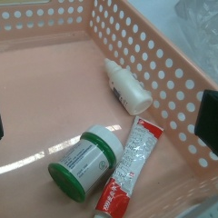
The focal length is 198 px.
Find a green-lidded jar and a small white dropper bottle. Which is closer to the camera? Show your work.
Green-lidded jar: at (87, 161), depth ≈ 15.5 cm
Small white dropper bottle: at (128, 88), depth ≈ 22.1 cm
Compare the depths: 15.5 < 22.1
Answer: green-lidded jar
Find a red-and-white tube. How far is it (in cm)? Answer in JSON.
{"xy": [128, 167], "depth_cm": 17.8}
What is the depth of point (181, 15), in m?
0.402
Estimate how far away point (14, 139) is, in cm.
19.3
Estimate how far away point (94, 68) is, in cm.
27.1
